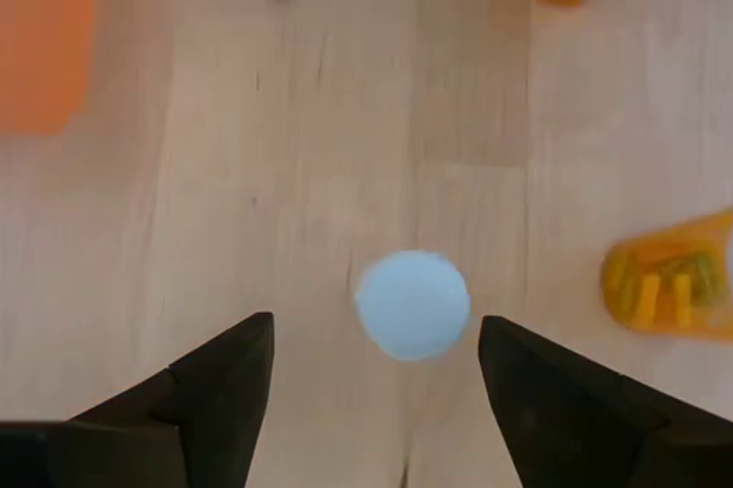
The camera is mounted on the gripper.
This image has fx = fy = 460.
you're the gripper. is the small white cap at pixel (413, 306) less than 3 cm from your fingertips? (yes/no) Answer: yes
